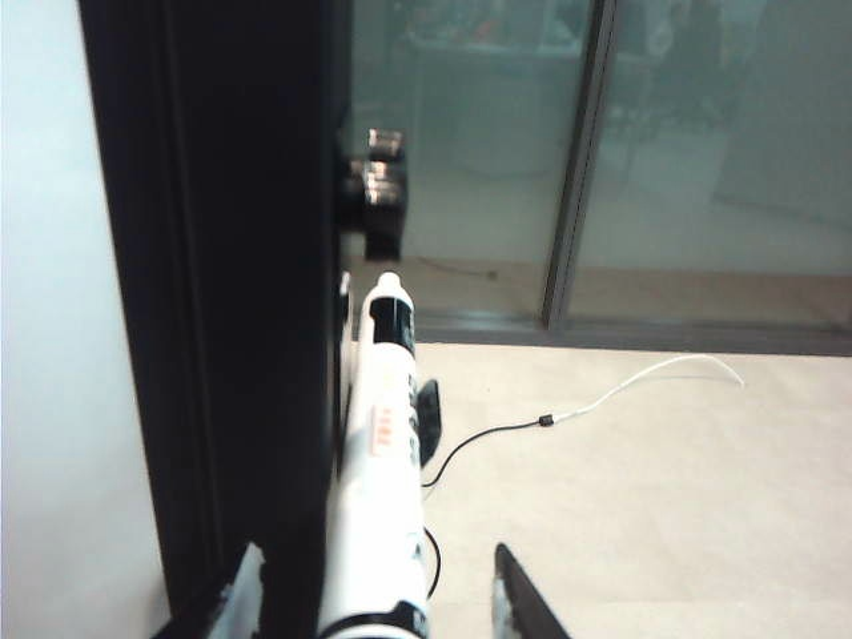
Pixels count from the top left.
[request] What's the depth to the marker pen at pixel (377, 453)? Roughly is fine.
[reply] 4 in
